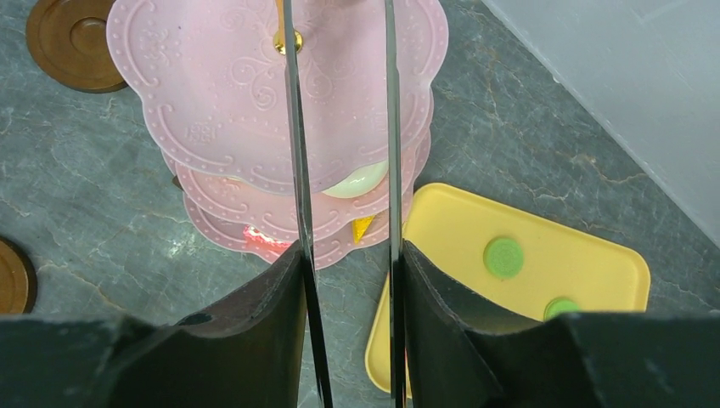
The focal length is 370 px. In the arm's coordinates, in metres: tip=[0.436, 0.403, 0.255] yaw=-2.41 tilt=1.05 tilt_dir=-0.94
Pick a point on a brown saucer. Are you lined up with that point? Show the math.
Brown saucer: pixel (66, 21)
Where the gripper would land if it went straight down: (313, 256)
Offset right in the image ≈ -0.244 m
Offset up in the image ≈ 0.226 m
Image right, in the arm's axes = (cos(yaw), sin(yaw)) = (cos(-2.41), sin(-2.41)) = (-0.744, -0.668)
Image up, in the arm's axes = (-sin(yaw), cos(yaw)) = (0.668, -0.744)
Move = offset right × image right + offset up × image up = -0.244 × (-0.744, -0.668) + 0.226 × (0.668, -0.744) = (0.333, -0.005) m
Target = tip + move = (0.436, 0.403) + (0.333, -0.005) = (0.769, 0.398) m
Distance to move = √(0.333² + (-0.005)²) = 0.333 m
Lined up (within 0.02 m)? 0.333 ≥ 0.02, so no
